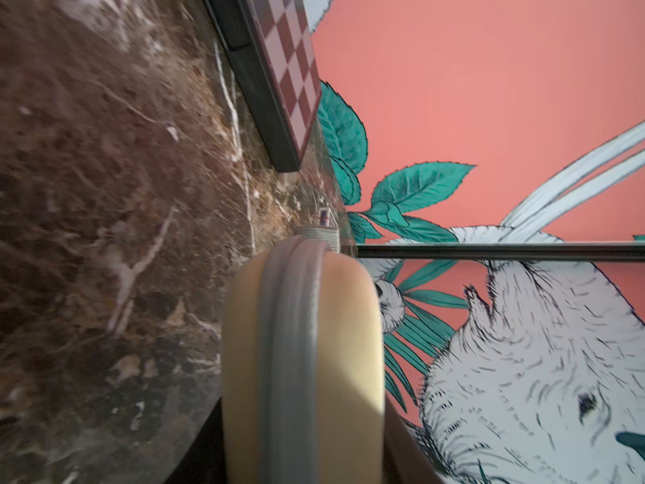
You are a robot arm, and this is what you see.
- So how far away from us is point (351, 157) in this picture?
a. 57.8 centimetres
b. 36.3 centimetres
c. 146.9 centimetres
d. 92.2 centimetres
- a. 57.8 centimetres
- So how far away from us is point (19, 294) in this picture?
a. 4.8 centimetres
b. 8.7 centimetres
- b. 8.7 centimetres
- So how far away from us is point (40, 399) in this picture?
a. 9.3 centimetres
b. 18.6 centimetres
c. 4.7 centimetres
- a. 9.3 centimetres
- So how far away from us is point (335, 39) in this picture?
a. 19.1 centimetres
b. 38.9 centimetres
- b. 38.9 centimetres
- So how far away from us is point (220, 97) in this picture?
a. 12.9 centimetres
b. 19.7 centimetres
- b. 19.7 centimetres
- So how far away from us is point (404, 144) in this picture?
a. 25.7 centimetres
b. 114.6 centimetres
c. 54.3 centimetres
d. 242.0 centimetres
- c. 54.3 centimetres
